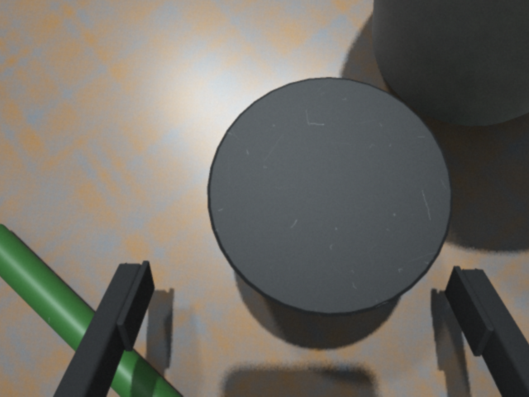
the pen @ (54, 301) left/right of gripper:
Left
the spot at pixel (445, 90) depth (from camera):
10 cm
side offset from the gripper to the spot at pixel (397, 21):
Right: 2 cm
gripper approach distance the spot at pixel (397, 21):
3 cm
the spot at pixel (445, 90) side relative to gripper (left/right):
Right
